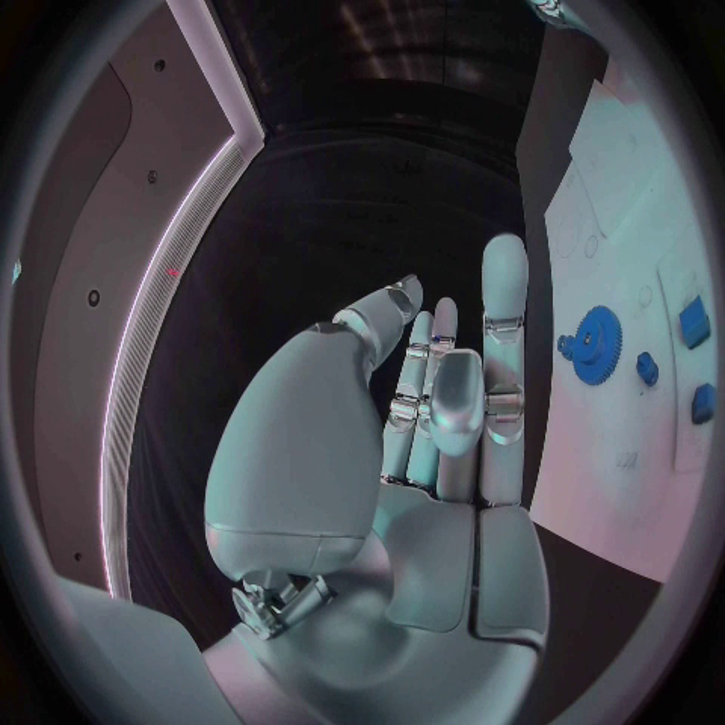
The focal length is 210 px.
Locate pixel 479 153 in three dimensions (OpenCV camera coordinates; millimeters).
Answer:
(584, -857, 738)

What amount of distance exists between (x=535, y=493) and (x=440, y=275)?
1.927 ft

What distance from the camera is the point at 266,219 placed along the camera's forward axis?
0.902 m

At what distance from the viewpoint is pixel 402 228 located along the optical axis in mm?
708

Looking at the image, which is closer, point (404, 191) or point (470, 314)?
point (470, 314)

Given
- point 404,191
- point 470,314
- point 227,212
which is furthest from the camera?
point 227,212

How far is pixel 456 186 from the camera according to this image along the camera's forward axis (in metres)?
0.711

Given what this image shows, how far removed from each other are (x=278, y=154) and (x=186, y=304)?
3.365 feet

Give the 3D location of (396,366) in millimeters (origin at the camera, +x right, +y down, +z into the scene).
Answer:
(92, 9, 598)

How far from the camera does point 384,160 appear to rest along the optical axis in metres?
0.828

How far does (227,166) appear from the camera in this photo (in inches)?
42.61

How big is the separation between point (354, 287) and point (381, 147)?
2.457 feet

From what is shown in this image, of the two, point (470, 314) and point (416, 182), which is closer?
point (470, 314)

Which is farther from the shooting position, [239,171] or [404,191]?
[239,171]

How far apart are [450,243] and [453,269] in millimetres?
94

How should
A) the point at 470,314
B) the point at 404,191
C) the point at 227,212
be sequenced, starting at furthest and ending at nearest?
the point at 227,212 > the point at 404,191 > the point at 470,314

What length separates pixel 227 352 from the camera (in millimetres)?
748

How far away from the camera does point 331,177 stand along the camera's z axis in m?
0.873

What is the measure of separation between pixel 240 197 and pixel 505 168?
157.5 centimetres

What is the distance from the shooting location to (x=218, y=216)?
107.2cm

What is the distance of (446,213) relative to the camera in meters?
0.689

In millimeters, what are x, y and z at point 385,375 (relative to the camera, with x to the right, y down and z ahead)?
(61, 30, 599)

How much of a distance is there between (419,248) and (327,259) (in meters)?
0.346
